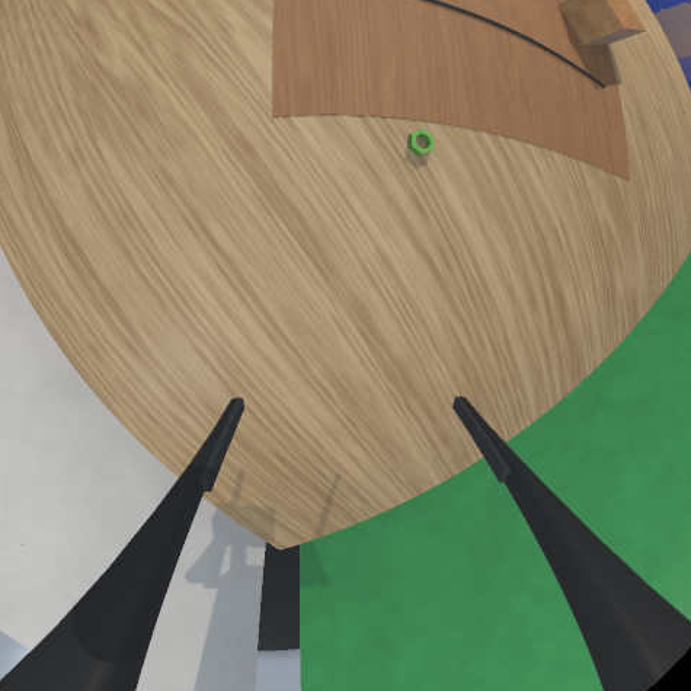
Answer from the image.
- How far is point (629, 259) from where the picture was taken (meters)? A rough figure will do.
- roughly 0.23 m
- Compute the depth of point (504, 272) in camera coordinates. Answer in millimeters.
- roughly 215 mm
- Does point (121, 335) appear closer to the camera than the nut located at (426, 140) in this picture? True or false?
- false
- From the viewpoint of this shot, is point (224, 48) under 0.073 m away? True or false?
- false
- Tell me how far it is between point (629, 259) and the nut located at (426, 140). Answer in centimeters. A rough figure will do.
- roughly 27 cm
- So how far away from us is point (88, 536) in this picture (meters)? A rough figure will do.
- roughly 0.16 m
